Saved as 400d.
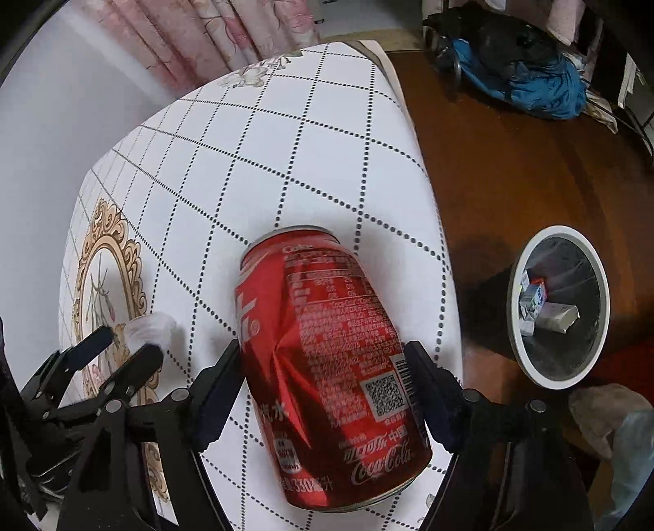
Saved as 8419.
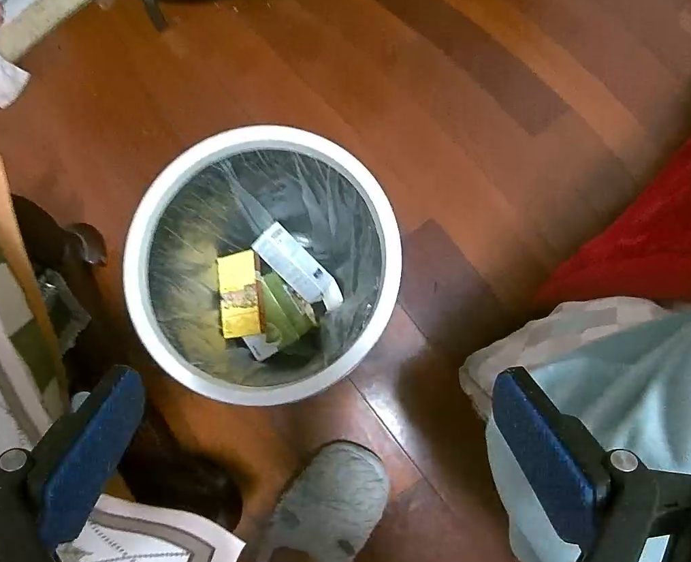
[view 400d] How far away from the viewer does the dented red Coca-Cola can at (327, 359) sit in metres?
0.088 m.
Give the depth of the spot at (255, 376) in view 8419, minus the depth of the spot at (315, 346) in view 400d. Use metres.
0.312 m.
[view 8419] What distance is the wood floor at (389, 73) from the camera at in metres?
0.689 m.
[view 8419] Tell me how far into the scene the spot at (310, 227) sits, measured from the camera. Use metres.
0.533 m.
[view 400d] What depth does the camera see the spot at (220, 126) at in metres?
0.209 m.
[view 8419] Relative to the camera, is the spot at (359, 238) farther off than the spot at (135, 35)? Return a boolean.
False
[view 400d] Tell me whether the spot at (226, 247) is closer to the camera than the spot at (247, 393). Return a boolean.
False
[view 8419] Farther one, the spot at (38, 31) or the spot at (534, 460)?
The spot at (38, 31).
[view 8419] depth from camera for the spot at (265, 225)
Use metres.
0.521 m.
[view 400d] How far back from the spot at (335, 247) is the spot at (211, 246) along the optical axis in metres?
0.056 m.
